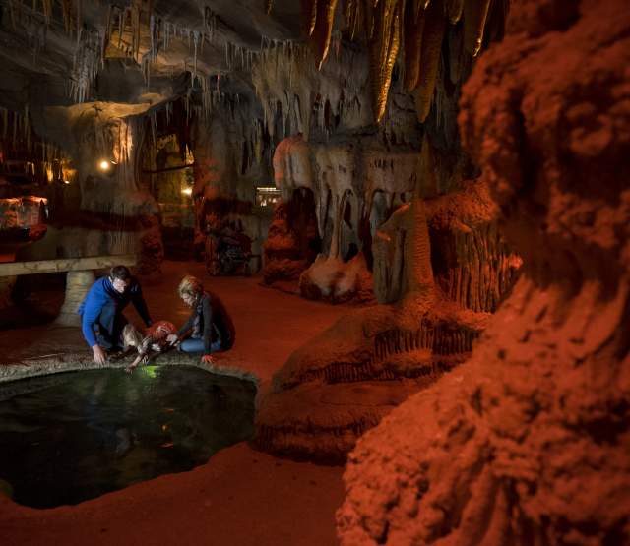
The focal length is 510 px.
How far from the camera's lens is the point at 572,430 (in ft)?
4.09

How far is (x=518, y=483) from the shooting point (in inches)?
52.6

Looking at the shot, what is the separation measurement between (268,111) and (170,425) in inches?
329

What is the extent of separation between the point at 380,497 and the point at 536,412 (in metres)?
0.70

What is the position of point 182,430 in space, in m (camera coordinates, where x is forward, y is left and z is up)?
(4.55, 1.19, -1.41)

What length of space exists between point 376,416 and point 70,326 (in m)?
5.82

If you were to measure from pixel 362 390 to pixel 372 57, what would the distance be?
4014 mm

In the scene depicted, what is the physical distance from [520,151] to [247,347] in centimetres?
553

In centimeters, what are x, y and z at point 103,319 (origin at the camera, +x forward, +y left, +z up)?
(625, 260, -57)

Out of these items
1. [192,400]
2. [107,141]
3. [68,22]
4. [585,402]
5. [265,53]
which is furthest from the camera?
[107,141]

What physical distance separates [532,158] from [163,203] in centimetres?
2256

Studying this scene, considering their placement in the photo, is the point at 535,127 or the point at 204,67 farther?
the point at 204,67

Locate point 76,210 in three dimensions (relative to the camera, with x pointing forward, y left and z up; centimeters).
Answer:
(1427, 670, 177)

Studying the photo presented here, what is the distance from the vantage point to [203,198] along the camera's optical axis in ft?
52.6

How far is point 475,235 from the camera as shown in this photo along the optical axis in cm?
431

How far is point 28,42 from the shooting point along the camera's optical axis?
31.7 feet

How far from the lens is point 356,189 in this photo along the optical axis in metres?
10.7

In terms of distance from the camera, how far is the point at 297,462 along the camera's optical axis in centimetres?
393

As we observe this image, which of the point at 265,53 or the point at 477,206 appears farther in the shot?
the point at 265,53

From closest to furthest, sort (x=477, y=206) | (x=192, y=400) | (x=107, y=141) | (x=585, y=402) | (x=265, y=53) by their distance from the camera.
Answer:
(x=585, y=402)
(x=477, y=206)
(x=192, y=400)
(x=265, y=53)
(x=107, y=141)

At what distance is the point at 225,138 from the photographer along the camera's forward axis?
617 inches

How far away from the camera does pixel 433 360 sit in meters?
4.55

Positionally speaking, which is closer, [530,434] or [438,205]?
[530,434]
